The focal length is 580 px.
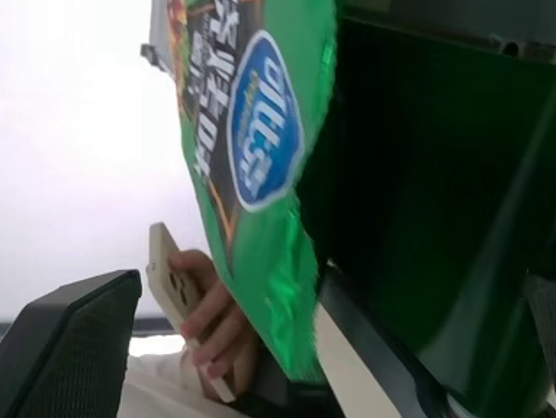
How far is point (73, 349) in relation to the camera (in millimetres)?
73

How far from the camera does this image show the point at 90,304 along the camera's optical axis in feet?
0.265

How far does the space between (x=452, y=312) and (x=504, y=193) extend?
2.9 cm

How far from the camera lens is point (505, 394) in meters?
0.111

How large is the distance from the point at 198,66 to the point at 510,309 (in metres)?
0.138

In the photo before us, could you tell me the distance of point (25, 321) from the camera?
0.243ft

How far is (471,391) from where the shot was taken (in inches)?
4.55

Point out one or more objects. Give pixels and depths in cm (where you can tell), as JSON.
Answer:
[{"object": "end roller", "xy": [469, 243]}, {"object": "bag", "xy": [251, 126], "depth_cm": 14.6}]

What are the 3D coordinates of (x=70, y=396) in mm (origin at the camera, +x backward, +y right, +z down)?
(-71, -26, 24)

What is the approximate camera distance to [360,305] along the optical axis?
0.516 feet

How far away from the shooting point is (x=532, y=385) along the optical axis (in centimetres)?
11.0

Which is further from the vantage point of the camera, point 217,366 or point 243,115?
point 217,366

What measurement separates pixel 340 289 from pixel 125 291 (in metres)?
0.085

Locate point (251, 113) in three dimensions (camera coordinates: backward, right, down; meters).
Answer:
(-0.146, -0.007, -0.024)

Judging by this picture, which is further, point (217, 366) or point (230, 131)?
point (217, 366)

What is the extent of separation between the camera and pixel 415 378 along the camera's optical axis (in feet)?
0.415
